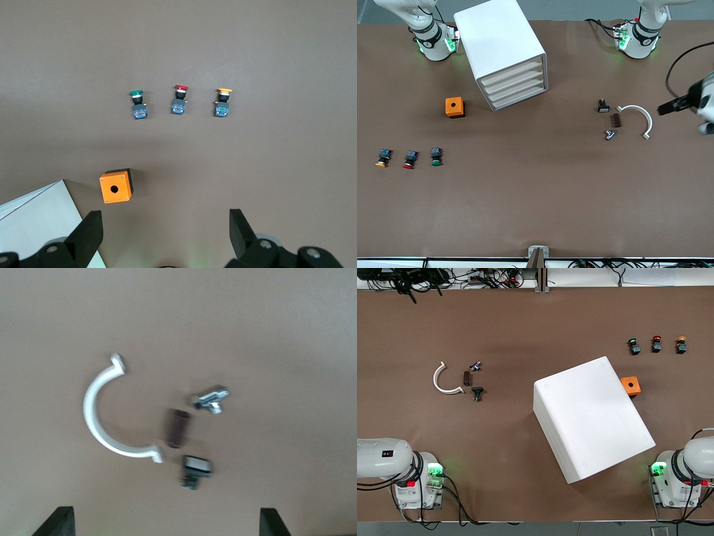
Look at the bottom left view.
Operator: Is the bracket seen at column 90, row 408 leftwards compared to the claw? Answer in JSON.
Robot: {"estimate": true}
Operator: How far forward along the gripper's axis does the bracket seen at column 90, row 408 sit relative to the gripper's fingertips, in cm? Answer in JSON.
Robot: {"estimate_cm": 36.1}
